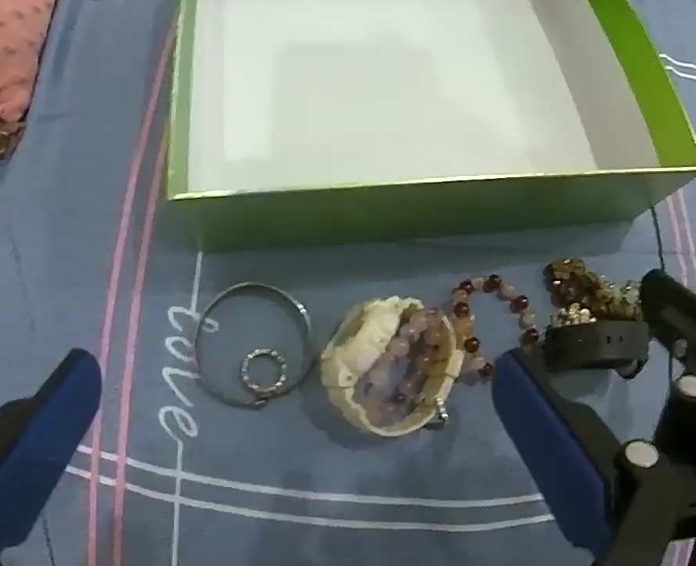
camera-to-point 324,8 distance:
27.6 centimetres
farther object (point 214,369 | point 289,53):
Point 289,53
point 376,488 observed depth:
21.6 centimetres
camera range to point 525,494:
22.1 centimetres
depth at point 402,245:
24.5 centimetres
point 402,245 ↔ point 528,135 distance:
11.2 centimetres
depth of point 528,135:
27.0 centimetres
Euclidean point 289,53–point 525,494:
28.4 centimetres
